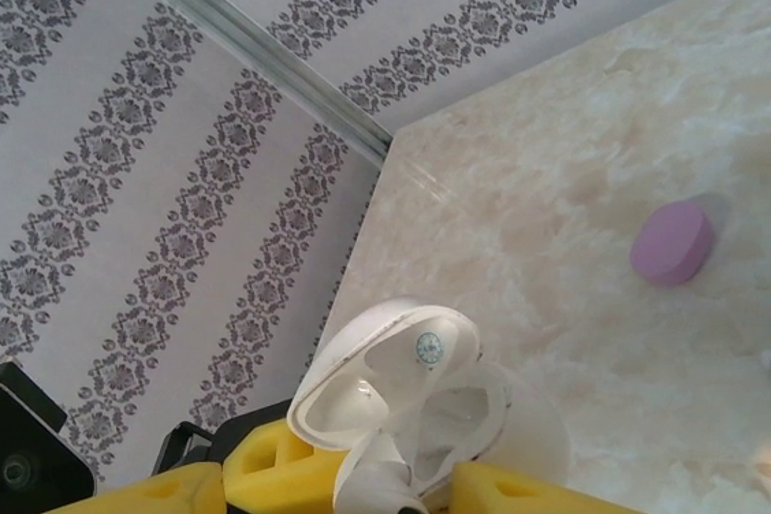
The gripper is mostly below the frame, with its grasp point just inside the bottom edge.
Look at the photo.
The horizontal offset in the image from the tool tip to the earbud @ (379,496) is 0.7 cm right.
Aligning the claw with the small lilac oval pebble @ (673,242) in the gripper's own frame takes 23.2 cm right and 6.0 cm down.
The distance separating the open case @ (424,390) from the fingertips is 2.7 cm.
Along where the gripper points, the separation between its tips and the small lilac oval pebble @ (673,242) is 27.2 cm.
